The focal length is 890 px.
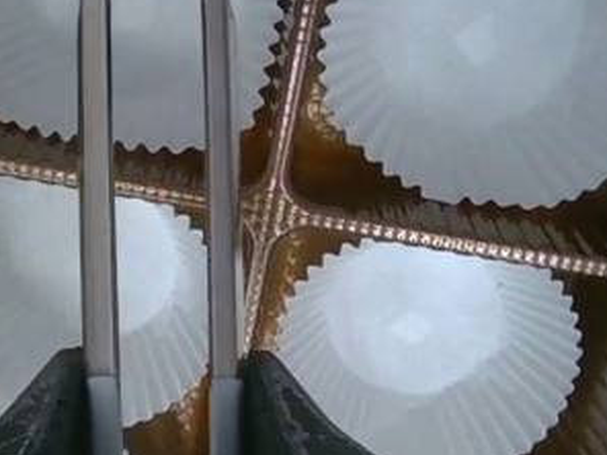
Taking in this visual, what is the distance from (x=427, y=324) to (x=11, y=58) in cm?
13.3

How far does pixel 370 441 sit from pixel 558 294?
2.69 inches

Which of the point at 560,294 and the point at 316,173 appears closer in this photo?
the point at 316,173

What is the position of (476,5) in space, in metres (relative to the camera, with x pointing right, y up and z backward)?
(0.043, 0.056, -0.232)

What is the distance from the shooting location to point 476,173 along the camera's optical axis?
0.224 metres

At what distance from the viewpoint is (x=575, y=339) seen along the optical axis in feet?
0.783

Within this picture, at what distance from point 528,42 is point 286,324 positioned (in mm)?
96

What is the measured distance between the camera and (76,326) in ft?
0.823

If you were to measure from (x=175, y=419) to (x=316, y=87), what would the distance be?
0.102 metres

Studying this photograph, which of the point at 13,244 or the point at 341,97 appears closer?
the point at 341,97

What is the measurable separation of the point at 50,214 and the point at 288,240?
7.4 centimetres

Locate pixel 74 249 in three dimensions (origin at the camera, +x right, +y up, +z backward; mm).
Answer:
(-66, -6, -251)

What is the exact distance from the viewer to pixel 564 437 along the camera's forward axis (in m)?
0.246

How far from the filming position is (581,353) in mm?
239

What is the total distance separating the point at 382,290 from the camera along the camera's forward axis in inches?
9.65

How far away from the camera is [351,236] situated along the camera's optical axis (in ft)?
0.733

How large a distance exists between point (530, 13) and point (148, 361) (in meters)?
0.134

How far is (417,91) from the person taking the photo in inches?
9.28

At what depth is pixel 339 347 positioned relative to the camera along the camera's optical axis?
0.250 meters

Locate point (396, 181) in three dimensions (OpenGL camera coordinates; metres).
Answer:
(0.022, 0.011, -0.222)
